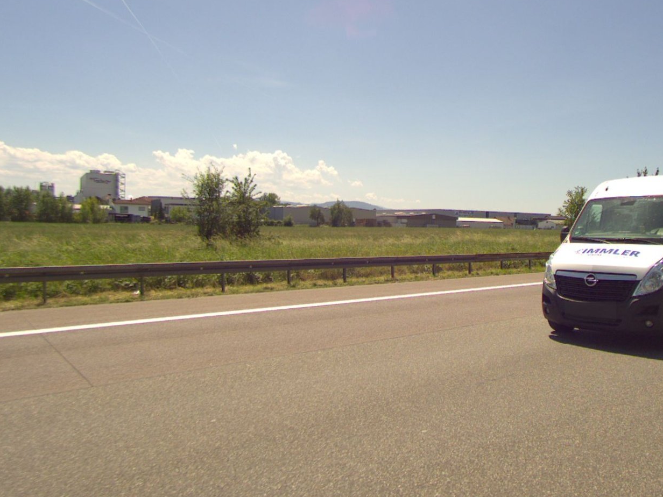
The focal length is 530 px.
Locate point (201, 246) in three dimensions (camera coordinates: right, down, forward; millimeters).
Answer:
(-4222, -69, 17989)

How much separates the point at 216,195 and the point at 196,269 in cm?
799

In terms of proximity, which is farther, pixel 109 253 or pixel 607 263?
pixel 109 253

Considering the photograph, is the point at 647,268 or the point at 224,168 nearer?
the point at 647,268

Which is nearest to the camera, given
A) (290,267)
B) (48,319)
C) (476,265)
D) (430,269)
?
(48,319)

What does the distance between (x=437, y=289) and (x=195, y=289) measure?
20.4 feet

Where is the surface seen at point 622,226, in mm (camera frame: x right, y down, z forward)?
(4841, -354, 8504)

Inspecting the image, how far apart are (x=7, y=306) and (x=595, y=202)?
11000mm

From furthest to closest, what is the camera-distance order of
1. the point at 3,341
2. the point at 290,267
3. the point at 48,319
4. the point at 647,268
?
the point at 290,267 → the point at 48,319 → the point at 3,341 → the point at 647,268

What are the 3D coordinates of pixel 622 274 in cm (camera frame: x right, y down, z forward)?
(391, 34, 688)

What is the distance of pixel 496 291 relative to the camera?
13.4 metres

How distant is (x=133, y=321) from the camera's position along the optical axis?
31.7 ft

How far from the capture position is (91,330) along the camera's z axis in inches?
332

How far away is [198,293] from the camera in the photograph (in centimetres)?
1296

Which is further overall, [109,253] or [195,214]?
[195,214]

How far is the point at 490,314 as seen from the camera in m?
9.65

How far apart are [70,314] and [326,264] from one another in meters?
7.26

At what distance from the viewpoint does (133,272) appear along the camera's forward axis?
12.7m

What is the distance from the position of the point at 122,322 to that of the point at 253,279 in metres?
7.12

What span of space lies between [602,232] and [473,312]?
2.91m

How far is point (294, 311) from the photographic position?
10.3 meters

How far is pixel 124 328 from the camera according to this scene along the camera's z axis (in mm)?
8555

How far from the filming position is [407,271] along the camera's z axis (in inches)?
795
